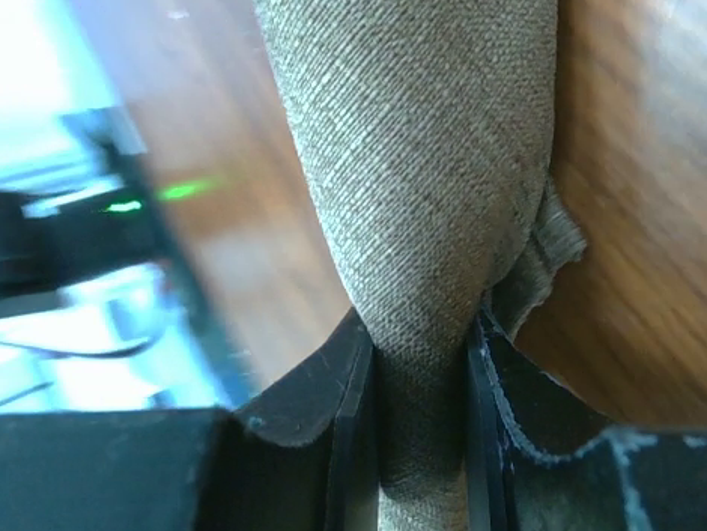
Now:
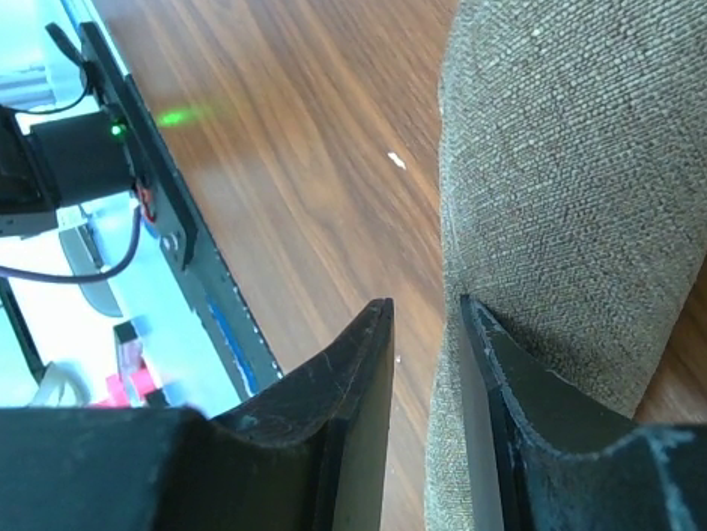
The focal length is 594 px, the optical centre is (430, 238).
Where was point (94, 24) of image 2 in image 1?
[107, 110]
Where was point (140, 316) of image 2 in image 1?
[170, 383]
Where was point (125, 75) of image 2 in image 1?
[133, 155]
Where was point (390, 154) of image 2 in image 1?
hidden
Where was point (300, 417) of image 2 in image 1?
on the gripper
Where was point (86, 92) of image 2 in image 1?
[102, 171]
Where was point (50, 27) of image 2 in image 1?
[64, 118]
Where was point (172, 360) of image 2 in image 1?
hidden
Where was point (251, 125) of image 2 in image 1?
[237, 196]
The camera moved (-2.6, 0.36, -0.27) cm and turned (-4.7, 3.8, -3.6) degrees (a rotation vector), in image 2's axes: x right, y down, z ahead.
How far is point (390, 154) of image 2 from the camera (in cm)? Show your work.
Match in image 1: hidden, so can't triangulate
Depth ≈ 19.7 cm
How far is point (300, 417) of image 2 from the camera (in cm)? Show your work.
Match in image 1: it moves with the camera, so can't triangulate
Depth ≈ 7.6 cm
